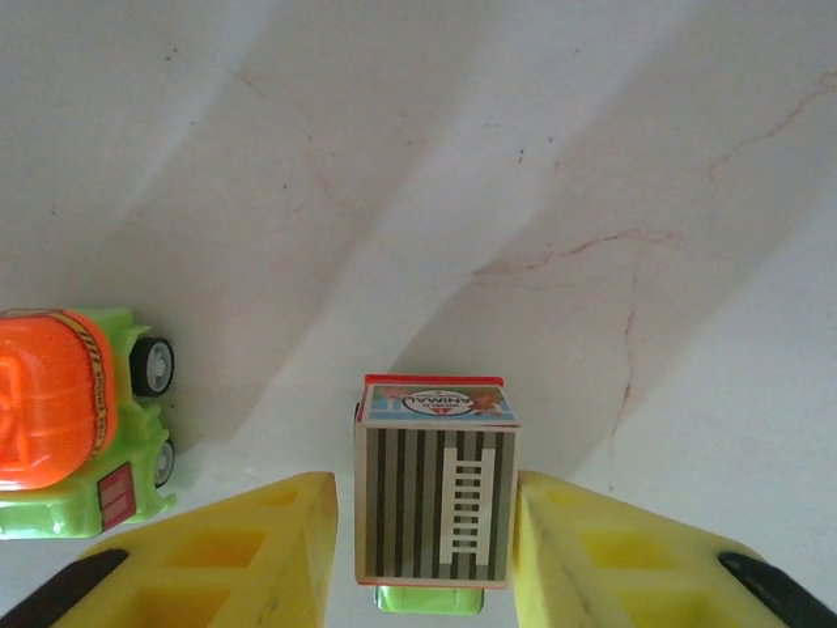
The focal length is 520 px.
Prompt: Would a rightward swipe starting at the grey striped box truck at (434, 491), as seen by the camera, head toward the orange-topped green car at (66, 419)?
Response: no

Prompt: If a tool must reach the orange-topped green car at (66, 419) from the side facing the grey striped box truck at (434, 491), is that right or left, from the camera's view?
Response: right

